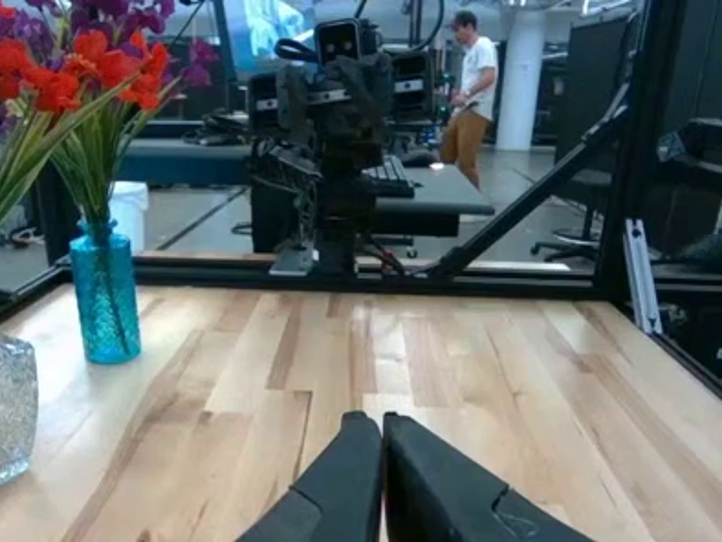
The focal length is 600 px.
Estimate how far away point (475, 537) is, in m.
0.062
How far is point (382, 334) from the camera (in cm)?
64.8
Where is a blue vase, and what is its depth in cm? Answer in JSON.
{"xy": [99, 248], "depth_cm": 53.6}
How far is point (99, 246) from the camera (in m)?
0.536
